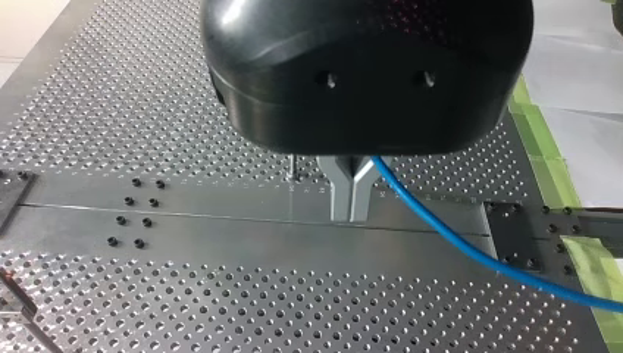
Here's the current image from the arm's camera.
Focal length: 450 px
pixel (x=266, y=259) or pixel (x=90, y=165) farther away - pixel (x=90, y=165)
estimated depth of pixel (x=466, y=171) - 0.62 meters
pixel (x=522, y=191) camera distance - 0.60 meters
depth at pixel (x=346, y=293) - 0.49 meters
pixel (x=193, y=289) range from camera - 0.48 meters
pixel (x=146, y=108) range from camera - 0.67 meters
